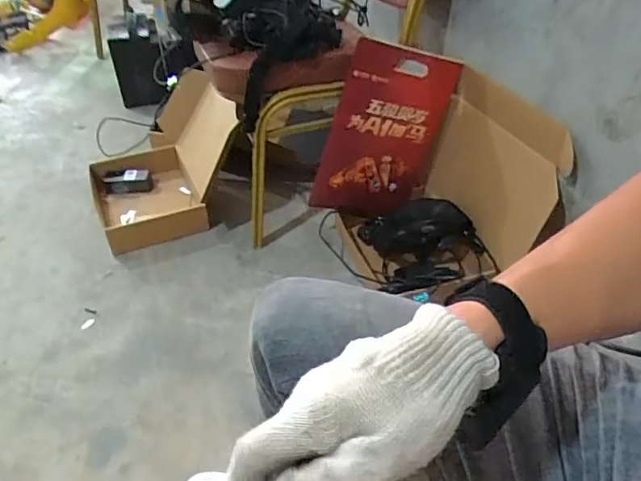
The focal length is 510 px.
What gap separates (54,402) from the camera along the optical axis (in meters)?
0.998

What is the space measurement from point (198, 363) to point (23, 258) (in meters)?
0.610

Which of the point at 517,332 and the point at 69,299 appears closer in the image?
the point at 517,332

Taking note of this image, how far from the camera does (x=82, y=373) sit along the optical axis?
1004 mm

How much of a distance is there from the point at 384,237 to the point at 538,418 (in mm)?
905

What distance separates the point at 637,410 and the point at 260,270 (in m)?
1.041

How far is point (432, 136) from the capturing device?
4.304 feet

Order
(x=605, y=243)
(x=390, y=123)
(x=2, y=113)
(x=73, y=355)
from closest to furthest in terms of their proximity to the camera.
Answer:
(x=605, y=243), (x=73, y=355), (x=390, y=123), (x=2, y=113)

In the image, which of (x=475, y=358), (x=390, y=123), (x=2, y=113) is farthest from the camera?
(x=2, y=113)

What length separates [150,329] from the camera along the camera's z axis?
1135mm

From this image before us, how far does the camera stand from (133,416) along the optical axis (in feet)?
3.169

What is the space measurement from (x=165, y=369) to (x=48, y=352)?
10.21 inches

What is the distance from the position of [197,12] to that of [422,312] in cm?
112.9

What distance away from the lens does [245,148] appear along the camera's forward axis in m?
1.651

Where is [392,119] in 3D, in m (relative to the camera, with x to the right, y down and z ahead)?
(0.175, -0.293, 1.234)

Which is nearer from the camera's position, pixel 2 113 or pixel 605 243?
pixel 605 243

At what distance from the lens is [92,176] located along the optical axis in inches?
60.76

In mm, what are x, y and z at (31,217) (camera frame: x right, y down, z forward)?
(-832, -66, 1467)

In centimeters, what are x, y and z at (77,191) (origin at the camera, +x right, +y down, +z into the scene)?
(-75.1, -15.1, 157.1)

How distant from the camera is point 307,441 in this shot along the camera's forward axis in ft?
0.860

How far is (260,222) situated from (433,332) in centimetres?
108.9

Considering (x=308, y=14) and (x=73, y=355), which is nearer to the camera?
(x=73, y=355)

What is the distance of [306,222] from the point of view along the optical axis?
145.8 cm
